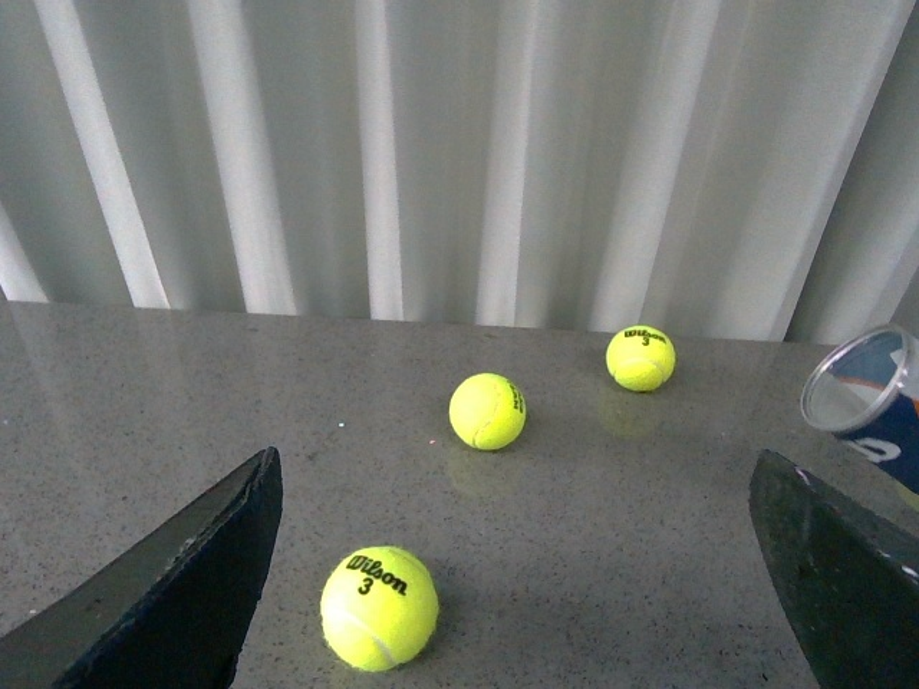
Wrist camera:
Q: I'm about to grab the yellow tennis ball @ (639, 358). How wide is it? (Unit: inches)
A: The yellow tennis ball @ (639, 358): about 2.6 inches.
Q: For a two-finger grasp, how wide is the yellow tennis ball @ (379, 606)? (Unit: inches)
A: 2.5 inches or so.
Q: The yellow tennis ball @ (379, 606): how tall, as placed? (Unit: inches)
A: It stands 2.4 inches high.
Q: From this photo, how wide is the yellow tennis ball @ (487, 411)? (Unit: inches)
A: Approximately 2.5 inches.
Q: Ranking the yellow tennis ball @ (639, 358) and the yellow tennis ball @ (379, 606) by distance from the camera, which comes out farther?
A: Probably the yellow tennis ball @ (639, 358).
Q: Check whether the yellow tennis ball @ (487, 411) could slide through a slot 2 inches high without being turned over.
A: No
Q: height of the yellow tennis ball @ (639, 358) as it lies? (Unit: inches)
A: It's 2.5 inches tall.
